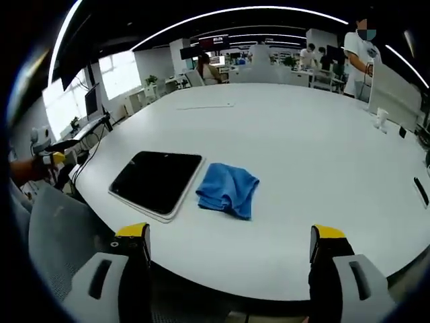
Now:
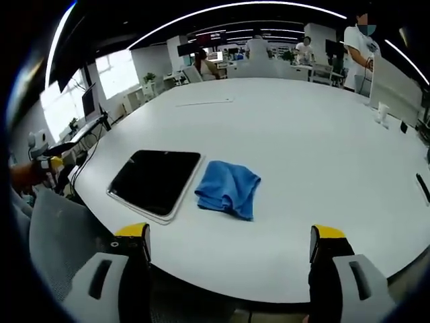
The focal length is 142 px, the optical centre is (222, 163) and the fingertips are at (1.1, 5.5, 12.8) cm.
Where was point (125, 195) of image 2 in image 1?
[127, 194]
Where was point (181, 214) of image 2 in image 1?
[182, 213]
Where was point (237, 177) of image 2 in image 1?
[236, 179]
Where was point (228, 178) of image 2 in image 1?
[227, 180]
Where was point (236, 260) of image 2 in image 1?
[234, 257]
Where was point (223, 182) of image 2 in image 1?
[223, 183]
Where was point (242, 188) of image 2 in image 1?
[241, 189]
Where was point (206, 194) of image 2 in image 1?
[206, 194]
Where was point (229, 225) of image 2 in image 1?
[228, 225]
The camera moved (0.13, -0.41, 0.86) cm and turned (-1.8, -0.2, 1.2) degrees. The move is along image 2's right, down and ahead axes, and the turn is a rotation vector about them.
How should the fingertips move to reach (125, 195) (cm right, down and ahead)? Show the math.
Same point in image 1: (127, 194)
Lens distortion: too large to triangulate
Depth ≈ 23.4 cm
Right of the camera ≈ -19.6 cm
Down from the camera ≈ 6.4 cm
Offset = (right, down, depth) − fingertips = (-19.6, 6.4, 23.4) − (1.1, 5.5, 12.8) = (-20.7, 0.9, 10.6) cm
Would the fingertips close on that exact spot? no
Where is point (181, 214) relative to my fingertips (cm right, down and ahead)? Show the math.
Same point in image 1: (182, 213)
Lens distortion: small
Without the rotation = (182, 213) rotated by (1.8, 0.2, -1.2) degrees = (184, 209)
Shift in y = 209 − 214 = -5 px, too small to triangulate
Depth ≈ 19.8 cm
Right of the camera ≈ -6.1 cm
Down from the camera ≈ 7.6 cm
Offset = (right, down, depth) − fingertips = (-6.1, 7.6, 19.8) − (1.1, 5.5, 12.8) = (-7.2, 2.1, 7.0) cm
Would the fingertips close on that exact spot? no
